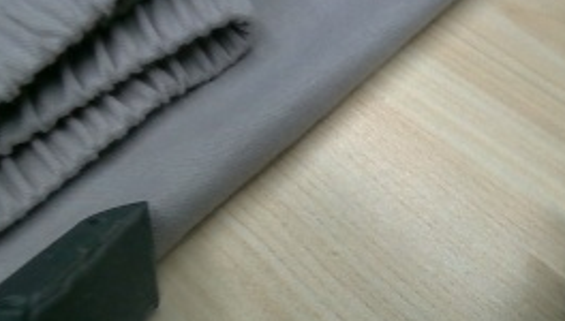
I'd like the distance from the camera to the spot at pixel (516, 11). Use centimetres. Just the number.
13.6
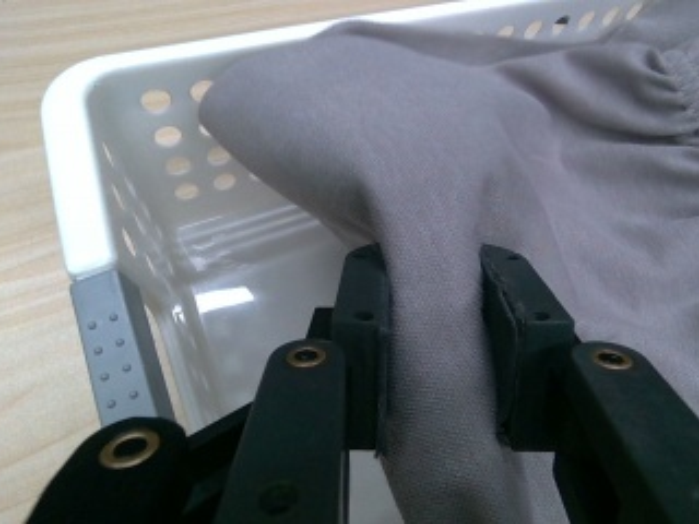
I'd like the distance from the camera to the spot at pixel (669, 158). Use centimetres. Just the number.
14.6
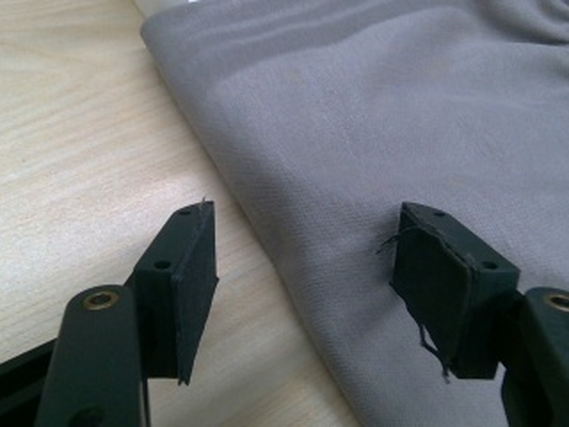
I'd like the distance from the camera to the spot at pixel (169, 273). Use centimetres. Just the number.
6.8
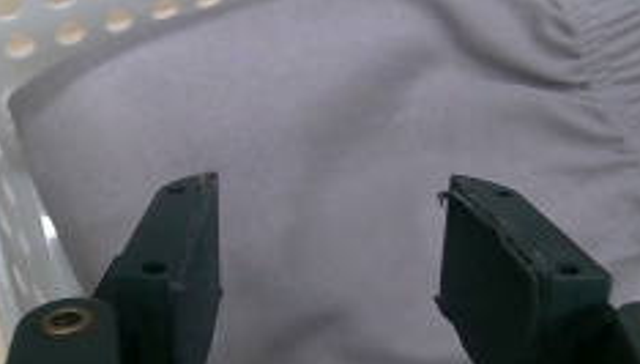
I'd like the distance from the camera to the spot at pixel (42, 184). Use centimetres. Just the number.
15.1
